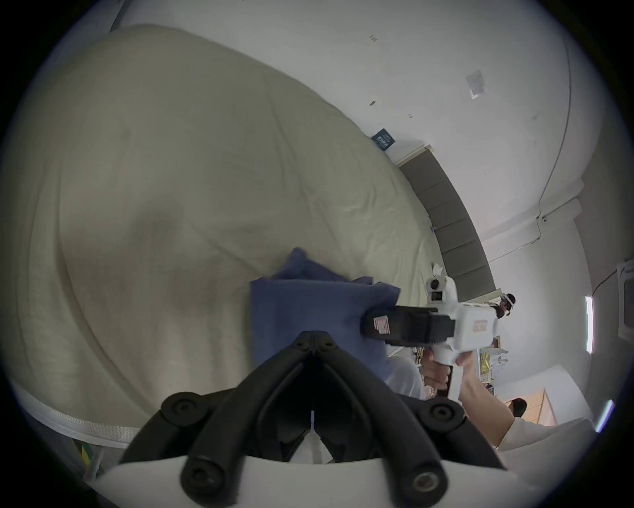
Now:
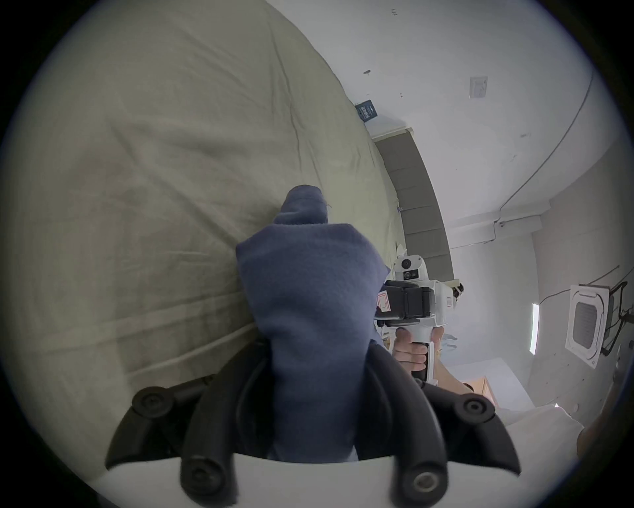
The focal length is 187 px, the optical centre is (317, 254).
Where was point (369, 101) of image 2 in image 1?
[383, 130]
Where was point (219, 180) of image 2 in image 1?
[255, 246]
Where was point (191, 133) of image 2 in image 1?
[234, 221]
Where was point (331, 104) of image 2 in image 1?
[340, 151]
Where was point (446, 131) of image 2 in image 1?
[464, 138]
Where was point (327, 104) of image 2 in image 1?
[335, 154]
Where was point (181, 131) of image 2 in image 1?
[228, 221]
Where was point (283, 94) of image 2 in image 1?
[291, 166]
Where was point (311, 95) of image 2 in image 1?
[318, 153]
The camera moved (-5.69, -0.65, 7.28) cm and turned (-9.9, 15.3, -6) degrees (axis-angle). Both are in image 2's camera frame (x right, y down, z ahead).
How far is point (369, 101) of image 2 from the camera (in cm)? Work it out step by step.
Match in image 1: (383, 130)
Lens distortion: too large to triangulate
Estimated depth ≈ 94.8 cm
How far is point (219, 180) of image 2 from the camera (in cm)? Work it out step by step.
Match in image 1: (255, 246)
Lens distortion: too large to triangulate
Estimated depth ≈ 9.7 cm
